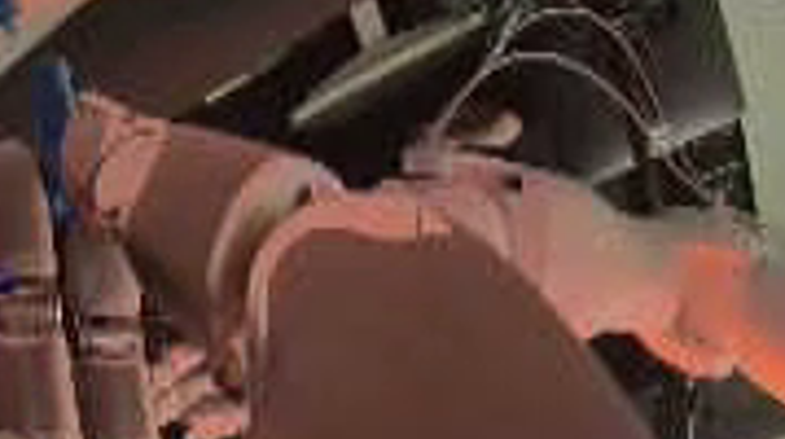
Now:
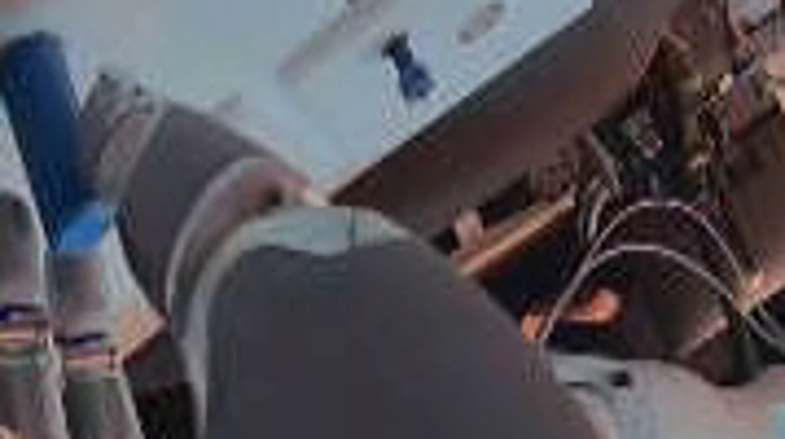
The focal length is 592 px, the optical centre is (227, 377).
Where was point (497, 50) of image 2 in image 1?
out of view
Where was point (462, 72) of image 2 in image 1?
out of view
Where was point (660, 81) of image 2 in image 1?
out of view
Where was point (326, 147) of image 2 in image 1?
out of view
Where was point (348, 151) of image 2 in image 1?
out of view
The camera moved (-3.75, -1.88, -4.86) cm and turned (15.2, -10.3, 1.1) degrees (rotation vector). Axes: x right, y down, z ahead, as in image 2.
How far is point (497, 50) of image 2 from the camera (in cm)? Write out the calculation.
Same point in image 1: out of view, so can't triangulate
Depth ≈ 27.5 cm
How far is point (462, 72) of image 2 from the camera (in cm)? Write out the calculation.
Same point in image 1: out of view, so can't triangulate
Depth ≈ 27.7 cm
